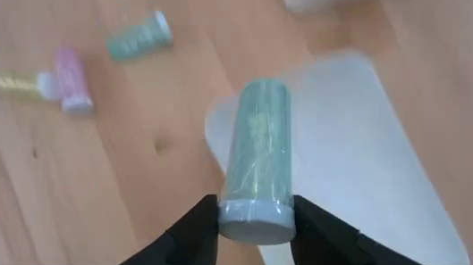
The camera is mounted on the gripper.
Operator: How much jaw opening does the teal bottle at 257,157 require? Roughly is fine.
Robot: I'd estimate 2 centimetres.
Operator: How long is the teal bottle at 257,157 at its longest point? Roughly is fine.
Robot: Maybe 6 centimetres.
